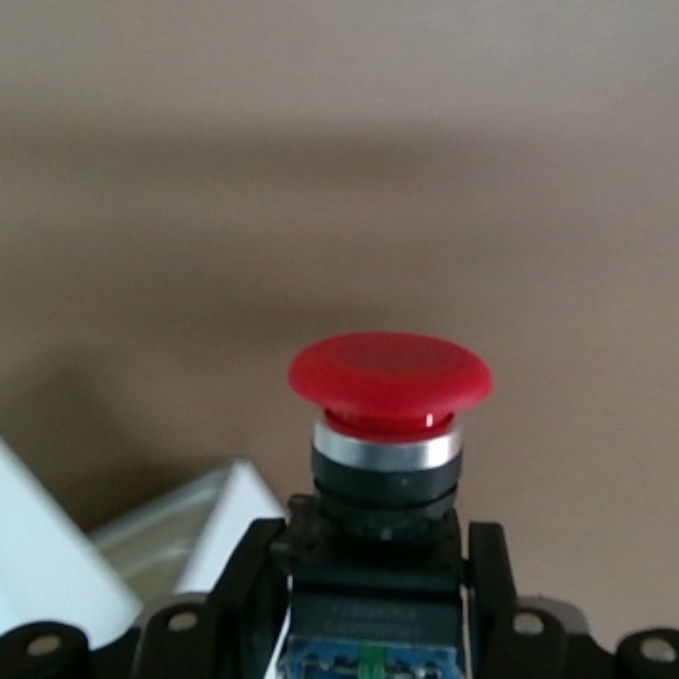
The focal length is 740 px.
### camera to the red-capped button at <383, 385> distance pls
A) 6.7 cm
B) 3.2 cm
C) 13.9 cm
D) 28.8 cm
C

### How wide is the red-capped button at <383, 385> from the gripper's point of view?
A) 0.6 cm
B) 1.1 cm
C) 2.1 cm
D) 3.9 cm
D

